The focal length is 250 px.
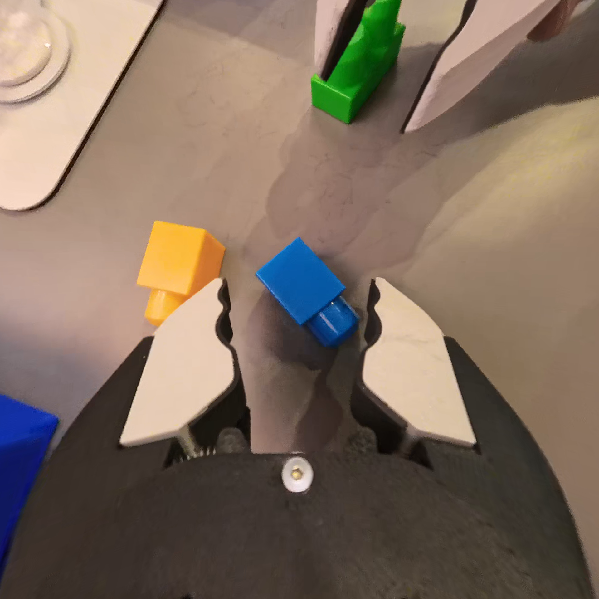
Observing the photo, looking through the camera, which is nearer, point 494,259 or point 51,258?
point 494,259

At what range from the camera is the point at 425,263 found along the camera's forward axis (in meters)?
0.159

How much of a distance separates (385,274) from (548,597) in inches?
5.40

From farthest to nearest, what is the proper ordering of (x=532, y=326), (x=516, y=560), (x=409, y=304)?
(x=532, y=326) > (x=409, y=304) > (x=516, y=560)

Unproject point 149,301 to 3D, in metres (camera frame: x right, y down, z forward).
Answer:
(-0.084, 0.001, 0.141)

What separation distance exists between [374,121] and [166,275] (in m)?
0.171

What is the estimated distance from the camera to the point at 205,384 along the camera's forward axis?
0.233 ft

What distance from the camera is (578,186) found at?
15.7 cm

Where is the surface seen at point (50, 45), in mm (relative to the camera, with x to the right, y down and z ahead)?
(-191, -195, 192)

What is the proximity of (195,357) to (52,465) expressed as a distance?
3.7 centimetres

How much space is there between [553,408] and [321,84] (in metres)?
0.237

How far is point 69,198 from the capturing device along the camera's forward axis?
0.606ft

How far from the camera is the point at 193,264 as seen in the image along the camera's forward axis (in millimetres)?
137

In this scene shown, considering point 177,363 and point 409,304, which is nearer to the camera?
point 177,363

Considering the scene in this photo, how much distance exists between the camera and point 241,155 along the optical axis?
179 millimetres

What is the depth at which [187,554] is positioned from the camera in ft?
0.130

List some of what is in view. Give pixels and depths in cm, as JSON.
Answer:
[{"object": "green block", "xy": [353, 74], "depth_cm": 14.9}, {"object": "blue block", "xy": [301, 282], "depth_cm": 13.0}, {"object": "grey bench", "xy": [486, 259], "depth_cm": 15.6}, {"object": "white board", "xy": [65, 113], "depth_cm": 19.1}, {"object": "orange block", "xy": [176, 259], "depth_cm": 13.8}]

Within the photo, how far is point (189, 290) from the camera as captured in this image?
0.136 m
